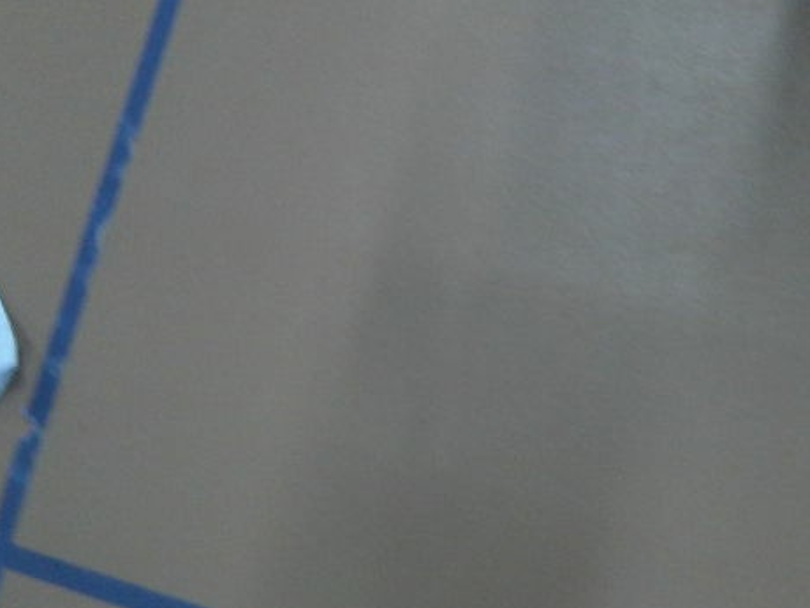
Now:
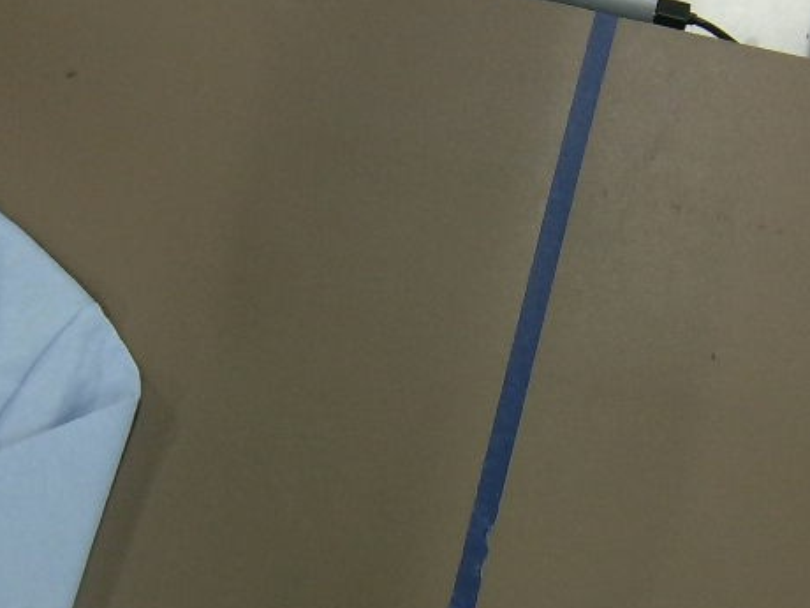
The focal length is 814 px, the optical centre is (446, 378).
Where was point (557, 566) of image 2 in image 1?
[195, 174]
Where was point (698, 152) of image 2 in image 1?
out of view
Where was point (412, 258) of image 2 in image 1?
out of view
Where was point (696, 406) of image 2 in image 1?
[339, 27]
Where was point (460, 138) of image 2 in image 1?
out of view
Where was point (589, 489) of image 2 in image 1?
[231, 104]
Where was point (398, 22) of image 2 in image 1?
out of view
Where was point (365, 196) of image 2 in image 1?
out of view
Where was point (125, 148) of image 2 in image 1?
out of view
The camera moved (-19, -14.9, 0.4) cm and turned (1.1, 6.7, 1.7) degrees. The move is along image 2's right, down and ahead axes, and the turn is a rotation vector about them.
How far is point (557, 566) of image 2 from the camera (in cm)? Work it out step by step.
Match in image 1: (195, 174)
Lens distortion: small
Without the rotation = (195, 174) rotated by (-1.1, -6.7, -1.7) degrees = (82, 191)
Parallax in x = 82 − 557 = -475 px
Pixels from centre = 82 − 446 = -364 px
Depth = (focal length × move right − pixels from centre × move ahead) ÷ parallax = (814 × (-19) − (-364) × 0.4) ÷ (-475) = (-15466 − (-145.6)) ÷ (-475) = -15320.4 ÷ (-475) = 32.3 cm
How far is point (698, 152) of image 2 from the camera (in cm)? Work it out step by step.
Match in image 1: out of view, so can't triangulate
Depth ≈ 34.4 cm
